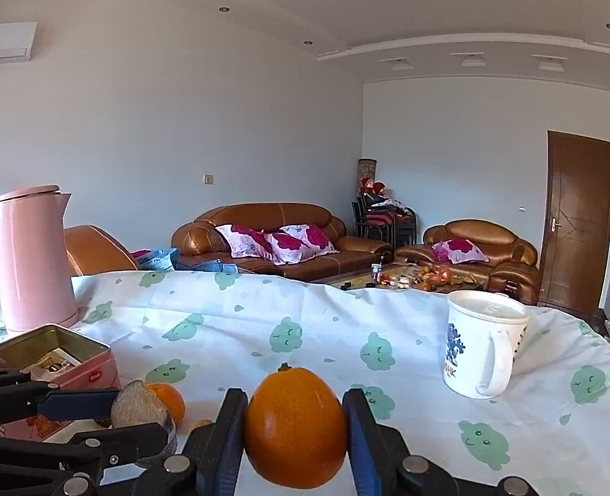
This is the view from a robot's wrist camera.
Question: Depth of pixel (2, 325) from the viewer? Give it in cm.
Answer: 42 centimetres

Question: Depth of pixel (230, 360) from the viewer? Give it in cm.
Answer: 37 centimetres

Question: Depth of pixel (333, 50) from the viewer? Give it in cm.
Answer: 375 centimetres

